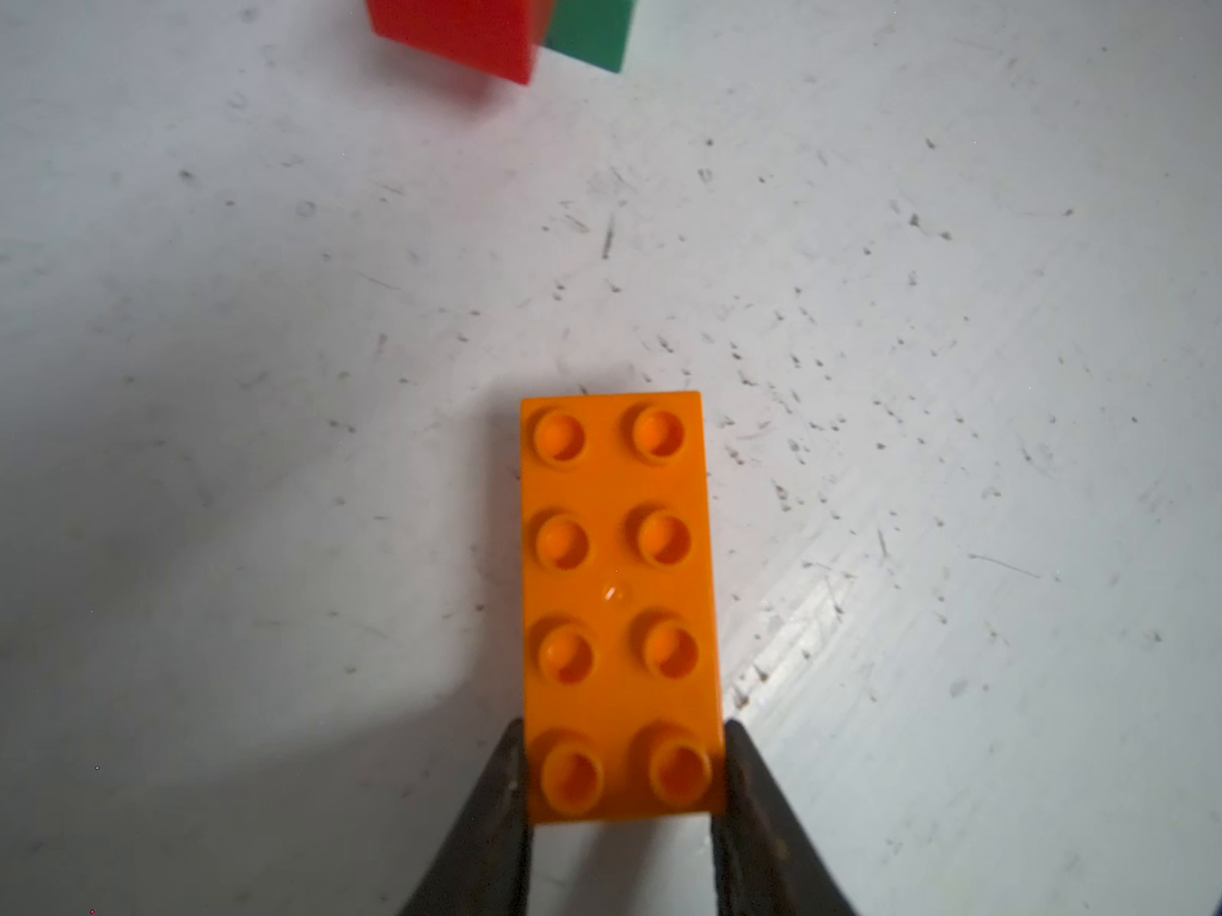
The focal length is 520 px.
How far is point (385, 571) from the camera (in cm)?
10.4
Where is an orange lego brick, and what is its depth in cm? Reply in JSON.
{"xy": [623, 699], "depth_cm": 8.3}
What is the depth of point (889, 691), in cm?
11.8
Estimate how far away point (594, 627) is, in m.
0.085
